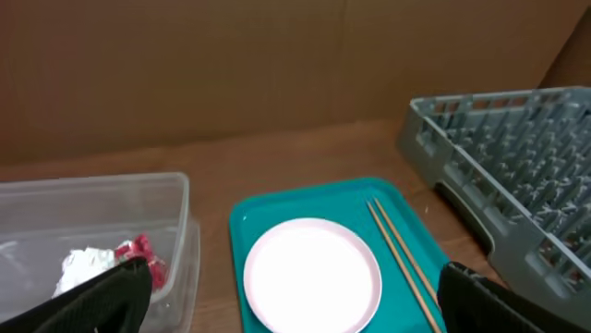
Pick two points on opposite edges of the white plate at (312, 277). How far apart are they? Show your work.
Physical size ≈ 18.4 cm
Edges: (244, 275), (379, 275)
Apparent size = 379 − 244 = 135 px
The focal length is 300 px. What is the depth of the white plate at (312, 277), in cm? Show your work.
Depth = focal length × physical size ÷ apparent size = 300 × 18.4 ÷ 135 = 40.9 cm
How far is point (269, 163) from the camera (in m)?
0.612
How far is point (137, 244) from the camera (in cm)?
42.4
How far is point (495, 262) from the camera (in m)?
0.447
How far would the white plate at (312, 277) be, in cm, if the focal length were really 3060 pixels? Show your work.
Depth = focal length × physical size ÷ apparent size = 3060 × 18.4 ÷ 135 = 417.1 cm
